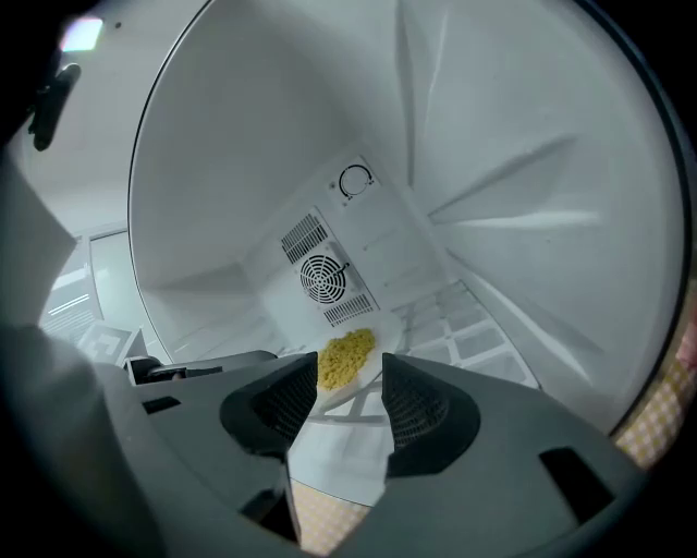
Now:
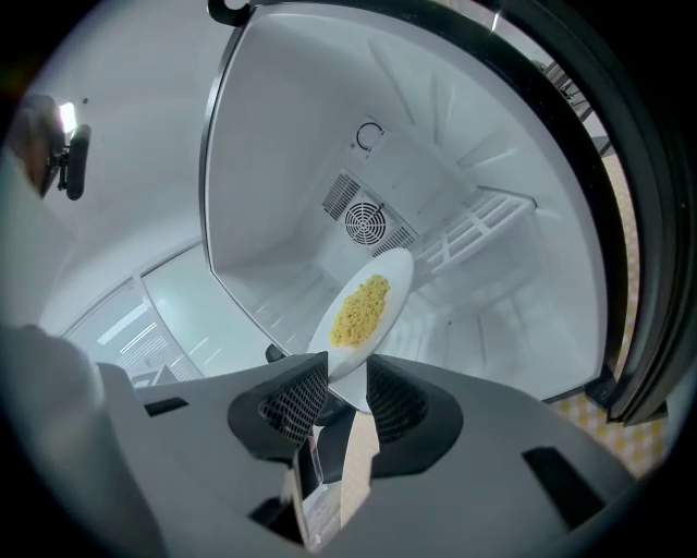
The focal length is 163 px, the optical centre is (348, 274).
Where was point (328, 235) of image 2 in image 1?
[279, 278]
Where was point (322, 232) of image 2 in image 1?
[273, 273]
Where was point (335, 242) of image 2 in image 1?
[286, 289]
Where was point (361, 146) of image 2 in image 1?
[341, 190]
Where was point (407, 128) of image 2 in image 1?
[401, 186]
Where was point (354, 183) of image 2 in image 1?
[322, 230]
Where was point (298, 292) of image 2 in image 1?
[231, 335]
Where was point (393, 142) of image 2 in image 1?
[379, 197]
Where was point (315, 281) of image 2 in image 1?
[254, 324]
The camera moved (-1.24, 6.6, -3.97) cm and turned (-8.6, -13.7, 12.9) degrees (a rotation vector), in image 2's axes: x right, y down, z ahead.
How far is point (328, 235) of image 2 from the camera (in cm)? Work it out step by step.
Match in image 1: (279, 278)
Lens distortion: small
Without the rotation = (279, 278) rotated by (8.6, 13.7, -12.9) degrees = (321, 264)
Parallax in y = 264 − 235 = 29 px
Pixels from centre = 264 − 274 = -10 px
Depth = (focal length × move down − pixels from centre × move ahead) ÷ parallax = (163 × 6.6 − (-10) × (-3.97)) ÷ 29 = (1075.8 − 39.7) ÷ 29 = 1036.1 ÷ 29 = 35.7 cm
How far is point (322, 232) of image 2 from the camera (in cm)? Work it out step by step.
Match in image 1: (273, 273)
Lens distortion: small
Without the rotation = (273, 273) rotated by (8.6, 13.7, -12.9) degrees = (315, 261)
Parallax in y = 261 − 232 = 29 px
Pixels from centre = 261 − 274 = -13 px
Depth = (focal length × move down − pixels from centre × move ahead) ÷ parallax = (163 × 6.6 − (-13) × (-3.97)) ÷ 29 = (1075.8 − 51.61) ÷ 29 = 1024.19 ÷ 29 = 35.3 cm
